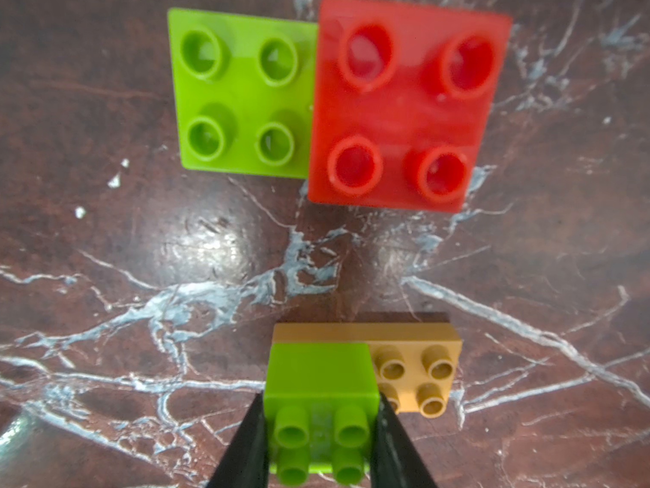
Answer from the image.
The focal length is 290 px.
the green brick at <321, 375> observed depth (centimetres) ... 8.5
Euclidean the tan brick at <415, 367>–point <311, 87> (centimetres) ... 8.8
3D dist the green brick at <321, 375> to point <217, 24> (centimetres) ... 8.6
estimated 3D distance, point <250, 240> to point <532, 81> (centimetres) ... 8.9
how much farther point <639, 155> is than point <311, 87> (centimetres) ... 2.2
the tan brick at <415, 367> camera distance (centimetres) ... 10.1
